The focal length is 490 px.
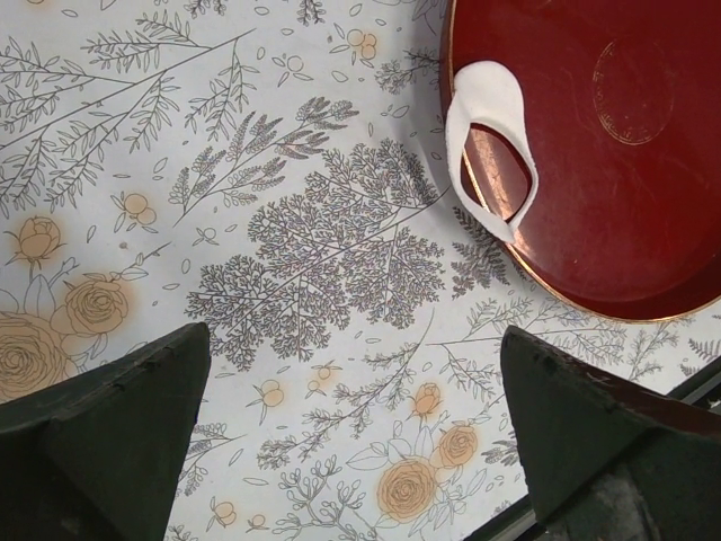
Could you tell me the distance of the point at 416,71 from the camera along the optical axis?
27.1cm

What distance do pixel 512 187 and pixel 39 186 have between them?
0.814 feet

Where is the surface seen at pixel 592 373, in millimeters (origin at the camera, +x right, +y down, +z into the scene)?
(50, 22, 104)

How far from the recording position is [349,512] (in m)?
0.282

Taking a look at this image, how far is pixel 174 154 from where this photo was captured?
9.25 inches

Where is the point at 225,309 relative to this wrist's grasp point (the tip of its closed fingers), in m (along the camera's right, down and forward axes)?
(-0.067, 0.000, 0.100)

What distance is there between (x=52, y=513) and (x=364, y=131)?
228 millimetres

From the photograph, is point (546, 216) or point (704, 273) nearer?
point (546, 216)

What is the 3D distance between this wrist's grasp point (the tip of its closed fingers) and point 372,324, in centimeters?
12.8

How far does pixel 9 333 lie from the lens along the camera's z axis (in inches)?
8.60

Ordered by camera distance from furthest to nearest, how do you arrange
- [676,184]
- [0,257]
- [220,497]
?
[676,184]
[220,497]
[0,257]

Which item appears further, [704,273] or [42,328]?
[704,273]

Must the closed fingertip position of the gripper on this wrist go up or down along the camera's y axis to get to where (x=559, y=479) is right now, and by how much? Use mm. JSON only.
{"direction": "down", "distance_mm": 25}

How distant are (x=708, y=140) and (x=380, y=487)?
329 millimetres

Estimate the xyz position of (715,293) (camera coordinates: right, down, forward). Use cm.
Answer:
(24.4, 1.6, 33.0)

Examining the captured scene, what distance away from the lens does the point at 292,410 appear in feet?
0.871

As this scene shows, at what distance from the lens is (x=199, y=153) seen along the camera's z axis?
0.239 meters

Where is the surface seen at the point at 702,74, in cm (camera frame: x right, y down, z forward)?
(23.8, -13.6, 33.7)

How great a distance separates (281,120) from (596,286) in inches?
8.96

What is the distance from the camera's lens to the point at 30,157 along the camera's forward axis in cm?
21.5

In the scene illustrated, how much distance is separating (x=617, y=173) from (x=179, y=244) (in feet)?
0.905

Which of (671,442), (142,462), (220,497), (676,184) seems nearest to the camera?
(671,442)

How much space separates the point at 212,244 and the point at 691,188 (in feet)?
1.076

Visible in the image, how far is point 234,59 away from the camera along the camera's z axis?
240mm

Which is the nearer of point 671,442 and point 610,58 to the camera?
point 671,442

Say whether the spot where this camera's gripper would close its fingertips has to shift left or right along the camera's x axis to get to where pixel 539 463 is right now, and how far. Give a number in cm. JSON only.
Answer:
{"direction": "right", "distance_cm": 4.6}

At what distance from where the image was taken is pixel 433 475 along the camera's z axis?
11.75 inches
